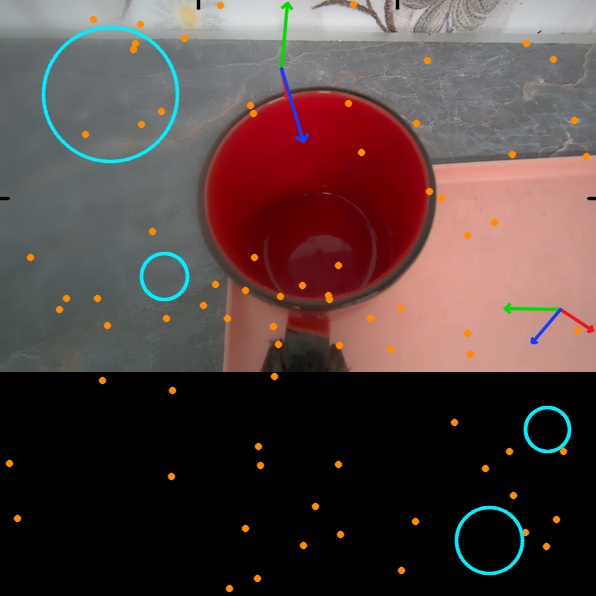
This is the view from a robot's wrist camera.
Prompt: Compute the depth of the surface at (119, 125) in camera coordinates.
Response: 23.6 centimeters

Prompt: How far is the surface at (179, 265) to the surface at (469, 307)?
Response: 18.6 centimeters

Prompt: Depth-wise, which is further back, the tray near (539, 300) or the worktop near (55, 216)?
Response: The worktop

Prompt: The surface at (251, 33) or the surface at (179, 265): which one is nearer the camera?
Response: The surface at (179, 265)

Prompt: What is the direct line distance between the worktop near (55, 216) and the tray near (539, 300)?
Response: 32.8 centimeters

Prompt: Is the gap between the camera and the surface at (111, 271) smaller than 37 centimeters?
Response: Yes

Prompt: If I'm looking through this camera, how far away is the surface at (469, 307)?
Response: 15.8 centimeters

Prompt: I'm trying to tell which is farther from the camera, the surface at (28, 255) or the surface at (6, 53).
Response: The surface at (6, 53)

